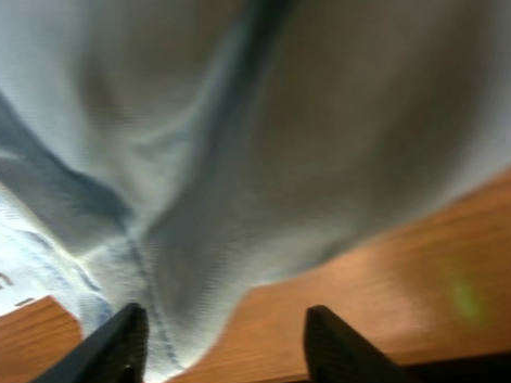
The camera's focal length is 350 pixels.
Determine the displacement, expressed in the gripper frame, that brings the fingertips to the fabric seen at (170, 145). Report lengths in cm.
left: 1.7, up: 3.9 and forward: 3.3

